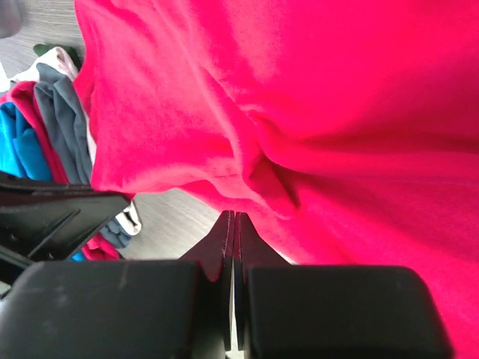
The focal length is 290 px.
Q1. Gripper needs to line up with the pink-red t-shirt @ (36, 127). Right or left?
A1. left

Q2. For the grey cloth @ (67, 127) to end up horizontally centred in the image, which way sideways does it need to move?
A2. right

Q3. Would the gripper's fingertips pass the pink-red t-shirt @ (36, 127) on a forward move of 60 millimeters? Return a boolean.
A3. False

